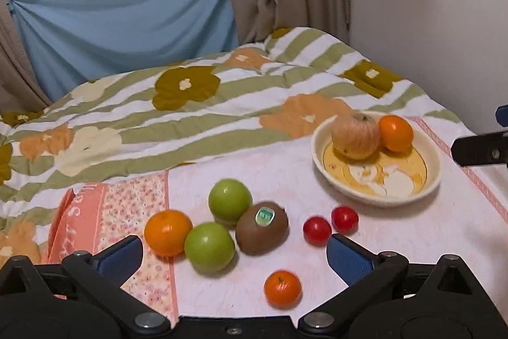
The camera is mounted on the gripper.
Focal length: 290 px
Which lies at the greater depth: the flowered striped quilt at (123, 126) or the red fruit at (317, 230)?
flowered striped quilt
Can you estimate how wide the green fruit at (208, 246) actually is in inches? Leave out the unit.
2.0
